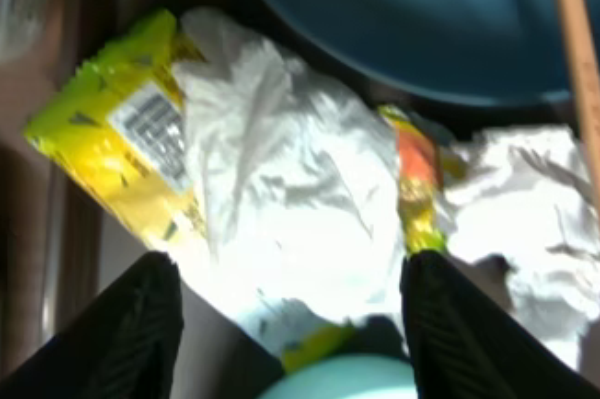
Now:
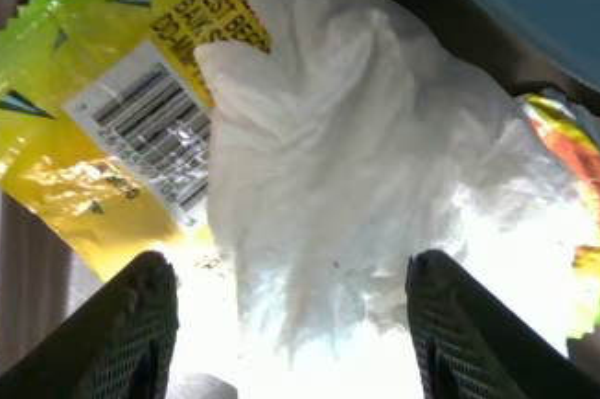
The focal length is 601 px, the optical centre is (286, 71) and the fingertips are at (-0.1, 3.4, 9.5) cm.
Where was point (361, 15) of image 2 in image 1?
[258, 42]
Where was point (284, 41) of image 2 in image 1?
[217, 57]
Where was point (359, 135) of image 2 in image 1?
[263, 104]
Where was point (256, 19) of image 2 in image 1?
[202, 51]
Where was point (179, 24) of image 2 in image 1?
[167, 71]
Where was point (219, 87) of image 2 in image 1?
[187, 82]
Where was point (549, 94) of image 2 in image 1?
[391, 106]
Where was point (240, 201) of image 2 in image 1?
[202, 146]
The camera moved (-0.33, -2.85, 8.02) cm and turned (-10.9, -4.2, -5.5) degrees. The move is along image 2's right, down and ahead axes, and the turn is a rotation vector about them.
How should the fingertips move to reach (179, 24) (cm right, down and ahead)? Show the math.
In image 1: (167, 71)
Lens distortion: small
Corrected for the turn = (167, 71) rotated by (10.9, 4.2, 5.5) degrees = (216, -53)
Parallax in y = -53 - 24 = -77 px
Pixels from centre = -53 - 71 = -124 px
Depth = (focal length * move down - pixels from centre * move ahead) / parallax = (601 * (-2.85) - (-124) * 8.02) / (-77) = (-1712.85 - (-994.48)) / (-77) = -718.37 / (-77) = 9.3 cm
Right of the camera = (x - centre x) * depth / focal length = (179 - 286) * 9.3 / 601 = -1.7 cm
Down from the camera = (y - centre y) * depth / focal length = (24 - 71) * 9.3 / 601 = -0.7 cm
From the fingertips = (right, down, depth) - fingertips = (-1.7, -0.7, 9.3) - (-0.1, 3.4, 9.5) = (-1.6, -4.1, -0.2) cm
Between the fingers? no
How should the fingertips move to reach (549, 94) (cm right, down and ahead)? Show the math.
In image 1: (391, 106)
Lens distortion: small
Corrected for the turn = (391, 106) rotated by (10.9, 4.2, 5.5) degrees = (439, 3)
Parallax in x = 439 - 549 = -110 px
Pixels from centre = 439 - 286 = 153 px
Depth = (focal length * move right - pixels from centre * move ahead) / parallax = (601 * (-0.33) - 153 * 8.02) / (-110) = (-198.33 - 1227.06) / (-110) = -1425.39 / (-110) = 13.0 cm
Right of the camera = (x - centre x) * depth / focal length = (549 - 286) * 13.0 / 601 = 5.7 cm
Down from the camera = (y - centre y) * depth / focal length = (94 - 71) * 13.0 / 601 = 0.5 cm
From the fingertips = (right, down, depth) - fingertips = (5.7, 0.5, 13.0) - (-0.1, 3.4, 9.5) = (5.8, -2.9, 3.5) cm
Between the fingers? no
